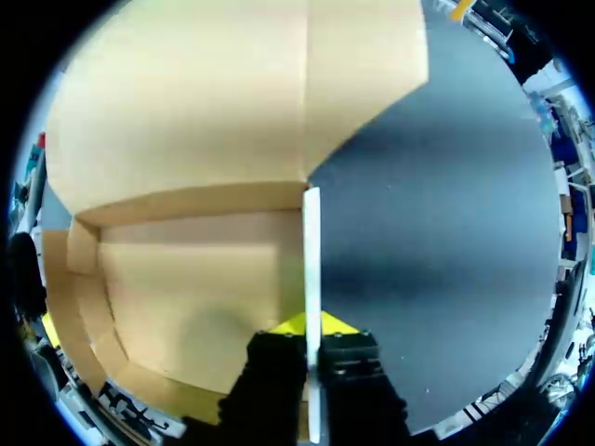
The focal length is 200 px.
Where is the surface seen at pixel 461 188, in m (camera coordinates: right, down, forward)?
(0.111, -0.037, 0.108)

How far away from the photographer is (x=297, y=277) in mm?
106

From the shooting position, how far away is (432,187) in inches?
4.24

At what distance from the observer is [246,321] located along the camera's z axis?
105 millimetres

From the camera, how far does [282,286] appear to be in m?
0.10

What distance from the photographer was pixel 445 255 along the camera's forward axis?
109 millimetres

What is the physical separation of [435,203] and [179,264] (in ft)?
0.56

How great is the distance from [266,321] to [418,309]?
0.10 m

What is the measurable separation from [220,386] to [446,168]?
0.23 m

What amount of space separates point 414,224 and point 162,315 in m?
0.18

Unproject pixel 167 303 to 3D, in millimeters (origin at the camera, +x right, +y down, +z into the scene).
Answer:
(-100, 46, 104)

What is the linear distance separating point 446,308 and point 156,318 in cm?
21.7

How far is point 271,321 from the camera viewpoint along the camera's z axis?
106 millimetres

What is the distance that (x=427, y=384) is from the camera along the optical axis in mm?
112

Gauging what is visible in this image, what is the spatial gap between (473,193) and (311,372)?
0.16 m

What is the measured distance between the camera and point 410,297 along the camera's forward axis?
0.358 ft

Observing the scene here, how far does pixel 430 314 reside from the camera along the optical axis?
110mm

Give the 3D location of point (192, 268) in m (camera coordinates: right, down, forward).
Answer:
(-0.073, 0.019, 0.104)
